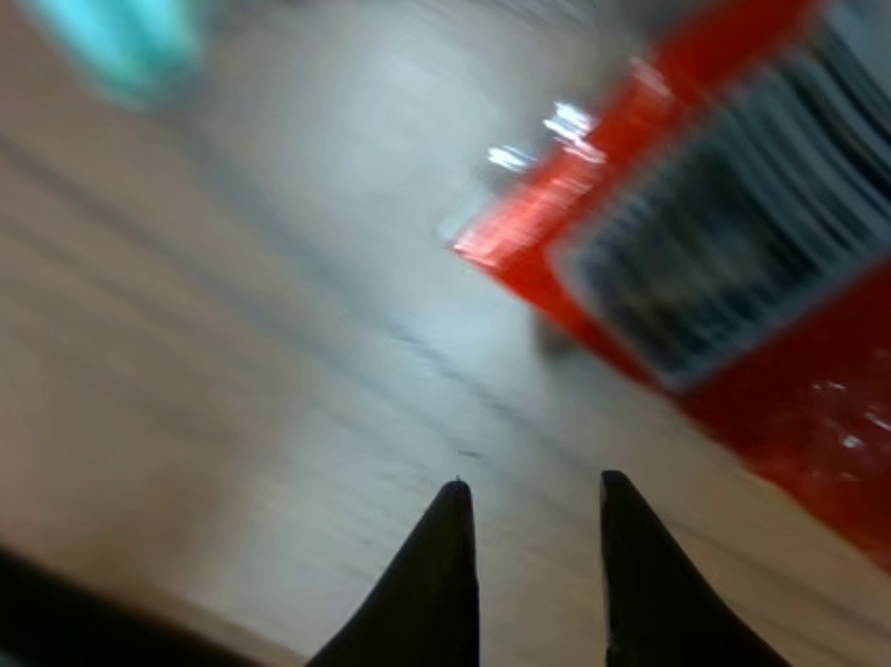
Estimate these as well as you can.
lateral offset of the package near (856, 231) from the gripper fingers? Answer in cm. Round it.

right: 4

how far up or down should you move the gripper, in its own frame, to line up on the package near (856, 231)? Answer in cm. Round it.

up: 4

